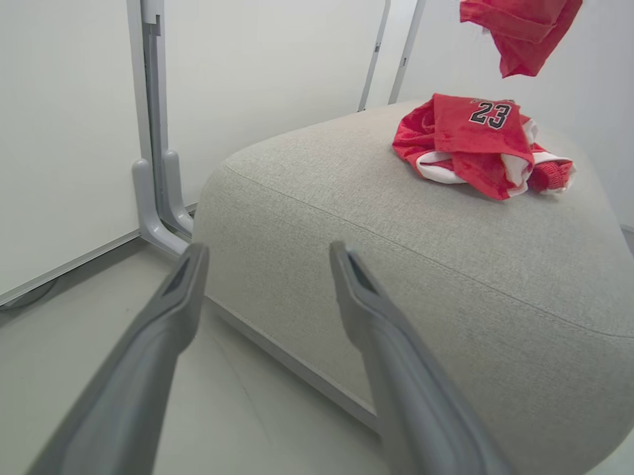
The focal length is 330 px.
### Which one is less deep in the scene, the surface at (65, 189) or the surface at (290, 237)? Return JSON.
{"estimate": "surface at (290, 237)"}

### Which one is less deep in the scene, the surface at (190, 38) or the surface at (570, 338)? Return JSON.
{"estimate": "surface at (570, 338)"}

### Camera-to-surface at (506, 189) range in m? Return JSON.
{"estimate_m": 0.396}

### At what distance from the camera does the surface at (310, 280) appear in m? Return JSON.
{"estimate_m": 0.388}

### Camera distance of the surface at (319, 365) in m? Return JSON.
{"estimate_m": 0.437}

